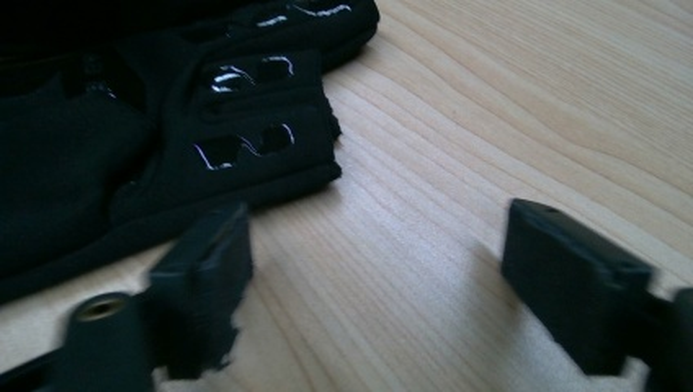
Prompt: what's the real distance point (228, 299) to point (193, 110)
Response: 7.5cm.

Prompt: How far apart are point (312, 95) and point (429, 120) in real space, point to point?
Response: 4.4cm.

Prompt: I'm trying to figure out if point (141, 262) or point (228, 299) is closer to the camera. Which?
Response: Point (228, 299).

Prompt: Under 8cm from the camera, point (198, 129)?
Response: No.

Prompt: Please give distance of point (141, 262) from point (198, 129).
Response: 4.4cm.

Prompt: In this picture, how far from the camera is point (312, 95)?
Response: 12.3cm.

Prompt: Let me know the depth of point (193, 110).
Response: 11.9cm.

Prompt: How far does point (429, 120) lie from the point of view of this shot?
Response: 13.3cm.

